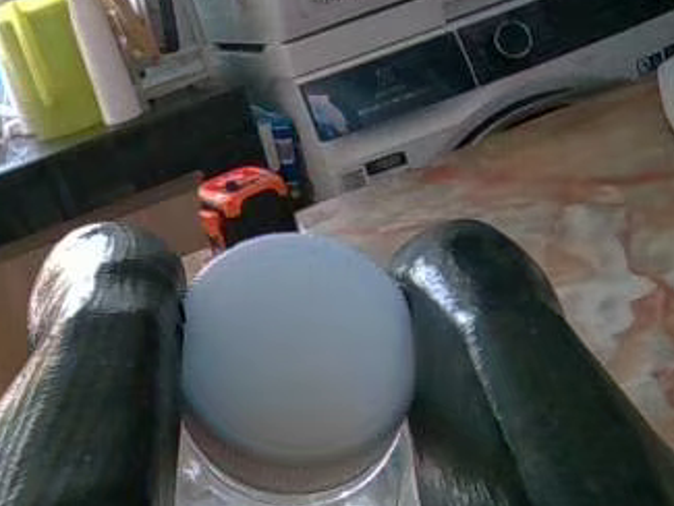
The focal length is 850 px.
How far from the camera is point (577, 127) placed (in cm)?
84.1

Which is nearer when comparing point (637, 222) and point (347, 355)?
point (347, 355)

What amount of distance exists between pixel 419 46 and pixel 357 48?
72 mm

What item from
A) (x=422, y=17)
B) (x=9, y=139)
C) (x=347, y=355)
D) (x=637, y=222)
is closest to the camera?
(x=347, y=355)

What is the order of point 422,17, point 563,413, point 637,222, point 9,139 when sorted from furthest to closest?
1. point 9,139
2. point 422,17
3. point 637,222
4. point 563,413

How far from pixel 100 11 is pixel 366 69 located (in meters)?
0.367

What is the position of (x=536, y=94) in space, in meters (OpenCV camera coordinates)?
(0.229, -0.185, 0.998)

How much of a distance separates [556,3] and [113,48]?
0.550m

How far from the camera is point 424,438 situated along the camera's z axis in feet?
0.294

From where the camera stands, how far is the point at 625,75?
3.363 feet

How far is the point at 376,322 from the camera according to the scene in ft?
0.303

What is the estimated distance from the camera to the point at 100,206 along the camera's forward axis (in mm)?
1070

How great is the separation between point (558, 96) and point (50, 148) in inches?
25.30

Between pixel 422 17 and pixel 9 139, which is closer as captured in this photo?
pixel 422 17

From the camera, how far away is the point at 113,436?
2.47 inches

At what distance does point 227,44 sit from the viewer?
3.690 ft

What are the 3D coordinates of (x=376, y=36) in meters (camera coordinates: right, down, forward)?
(0.044, -0.244, 0.944)

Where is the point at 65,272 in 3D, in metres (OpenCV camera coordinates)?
(-0.029, 0.002, 0.087)

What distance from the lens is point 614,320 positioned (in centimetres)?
47.0

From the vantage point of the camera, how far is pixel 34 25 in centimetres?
108.1

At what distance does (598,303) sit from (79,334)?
45.0 centimetres

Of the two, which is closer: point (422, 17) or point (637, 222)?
point (637, 222)

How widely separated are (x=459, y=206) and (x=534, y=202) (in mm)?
68
